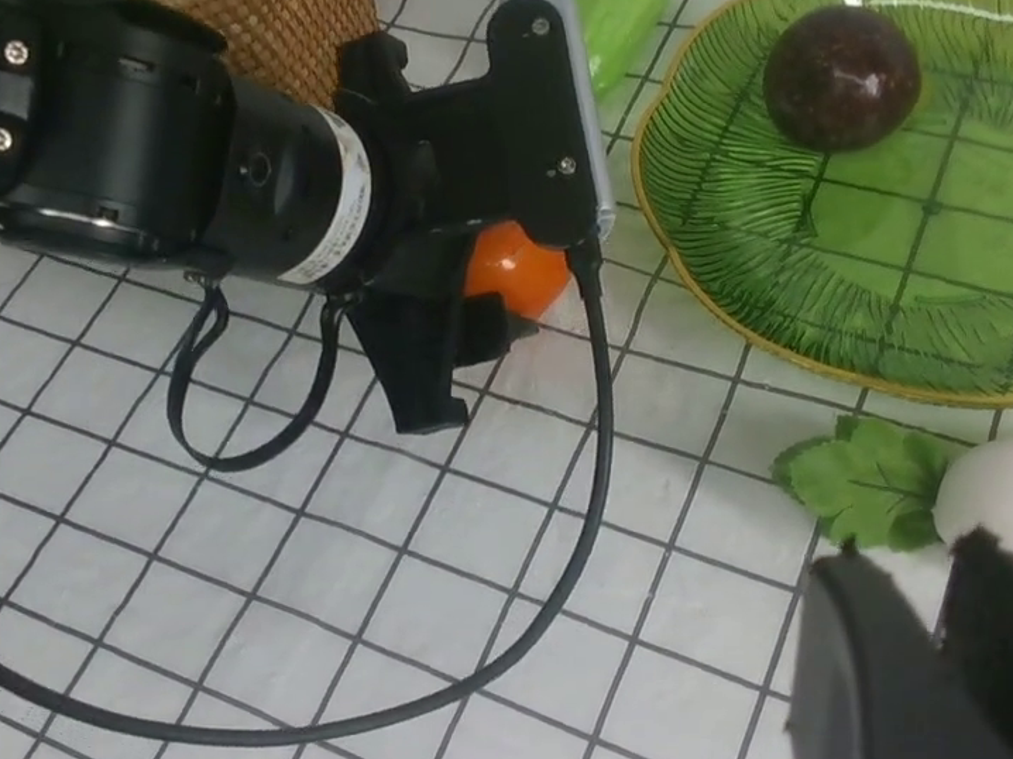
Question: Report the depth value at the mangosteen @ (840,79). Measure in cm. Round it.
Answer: 54 centimeters

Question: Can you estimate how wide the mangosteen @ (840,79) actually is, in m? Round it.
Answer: 0.06 meters

